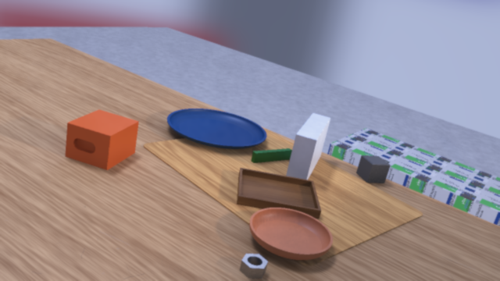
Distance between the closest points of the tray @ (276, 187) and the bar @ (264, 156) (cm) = 6
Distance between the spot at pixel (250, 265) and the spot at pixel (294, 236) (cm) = 10
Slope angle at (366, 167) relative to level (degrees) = 90
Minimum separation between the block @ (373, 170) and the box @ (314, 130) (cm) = 7
